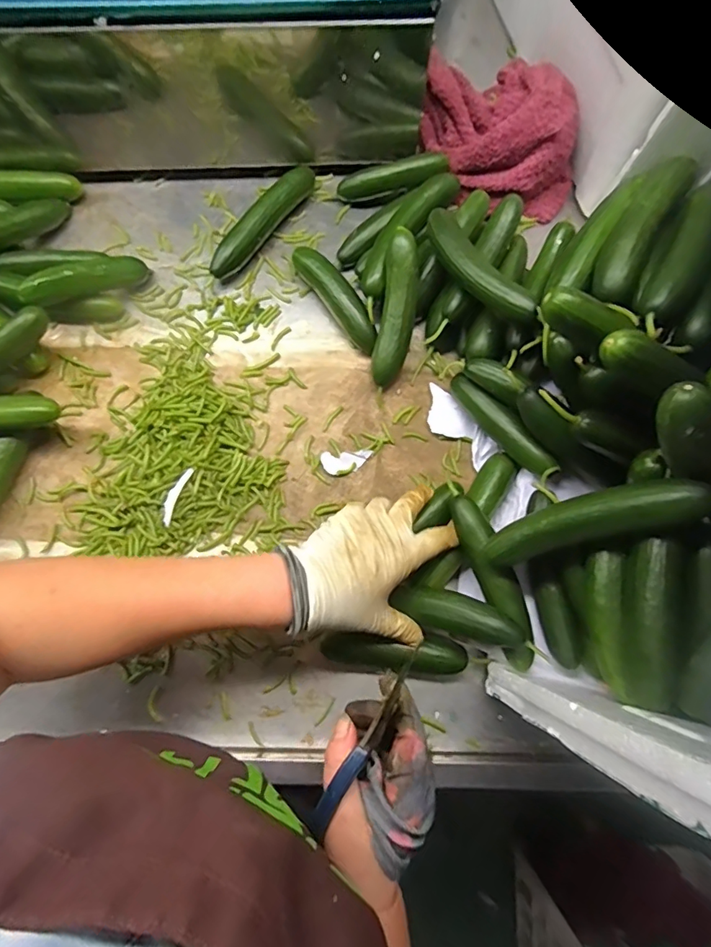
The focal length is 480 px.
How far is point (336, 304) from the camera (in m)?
0.481
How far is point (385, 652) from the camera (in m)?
0.392
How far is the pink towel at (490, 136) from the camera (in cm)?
50.6
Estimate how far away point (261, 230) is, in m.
0.504
